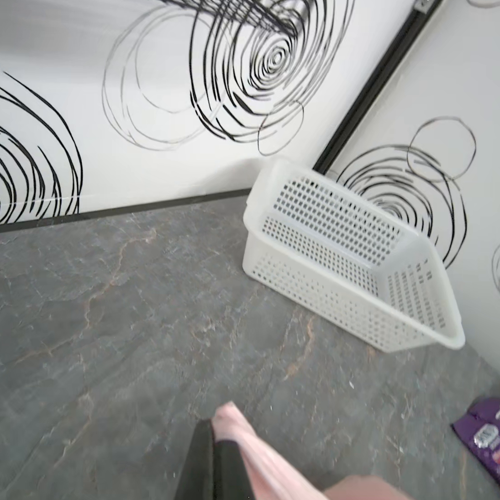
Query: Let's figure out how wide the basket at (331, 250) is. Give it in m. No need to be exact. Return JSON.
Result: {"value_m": 0.35}
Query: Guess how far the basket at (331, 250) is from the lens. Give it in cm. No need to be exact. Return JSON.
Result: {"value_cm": 64}
